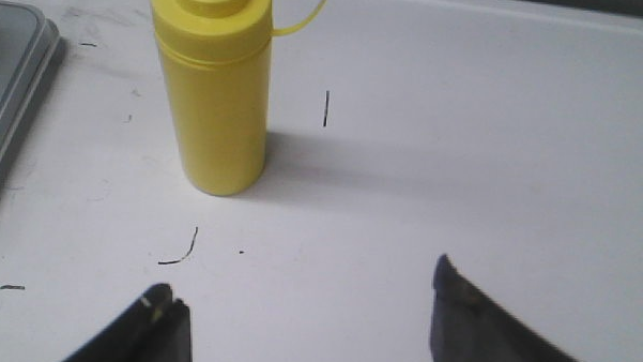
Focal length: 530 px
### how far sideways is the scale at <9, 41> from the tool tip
left 8.6 inches

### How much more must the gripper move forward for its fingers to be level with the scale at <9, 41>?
12.0 inches

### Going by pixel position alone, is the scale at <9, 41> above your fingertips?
yes

